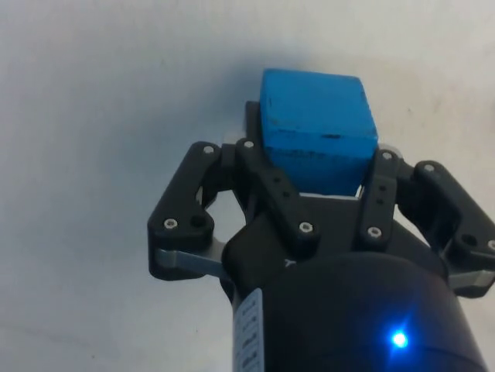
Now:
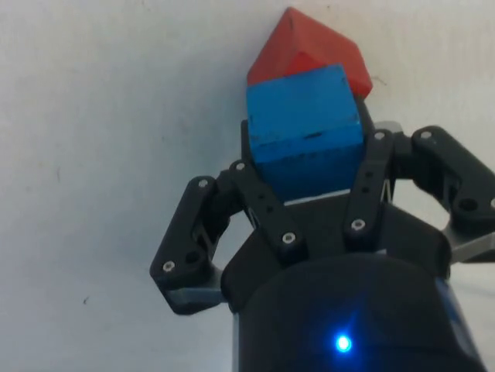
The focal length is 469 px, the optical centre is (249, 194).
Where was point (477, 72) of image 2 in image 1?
out of view
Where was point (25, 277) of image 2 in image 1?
[147, 211]
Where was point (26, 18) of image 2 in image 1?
out of view
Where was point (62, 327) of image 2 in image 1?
[130, 280]
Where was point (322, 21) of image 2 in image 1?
out of view
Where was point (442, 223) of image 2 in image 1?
out of view
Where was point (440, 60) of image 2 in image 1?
out of view
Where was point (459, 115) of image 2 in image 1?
out of view
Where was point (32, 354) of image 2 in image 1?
[67, 303]
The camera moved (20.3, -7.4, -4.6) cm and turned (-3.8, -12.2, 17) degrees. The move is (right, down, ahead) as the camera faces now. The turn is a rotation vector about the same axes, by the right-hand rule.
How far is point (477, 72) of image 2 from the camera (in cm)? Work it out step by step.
In image 1: out of view, so can't triangulate
Estimated depth ~ 31.0 cm
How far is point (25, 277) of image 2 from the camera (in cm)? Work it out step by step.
In image 1: (147, 211)
Lens distortion: small
Without the rotation = (147, 211) rotated by (3.8, 12.2, -17) degrees = (252, 194)
Disparity in x = 252 - 25 = 227 px
Pixels from centre = 252 - 249 = 3 px
Depth = (focal length * move right - pixels from centre * move ahead) / disparity = (469 * 20.3 - 3 * (-4.6)) / 227 = (9520.7 - (-13.8)) / 227 = 9534.5 / 227 = 42.0 cm
